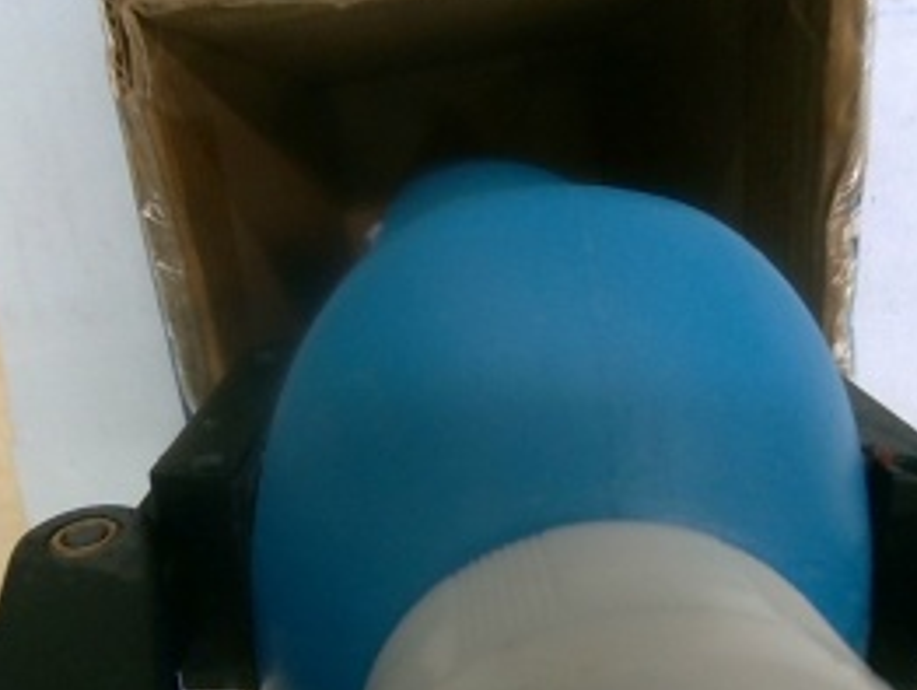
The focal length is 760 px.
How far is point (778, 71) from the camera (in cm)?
11.7
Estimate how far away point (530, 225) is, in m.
0.08
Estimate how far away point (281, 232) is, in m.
0.17
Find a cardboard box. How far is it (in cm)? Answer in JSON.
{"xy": [631, 50], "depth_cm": 20.7}
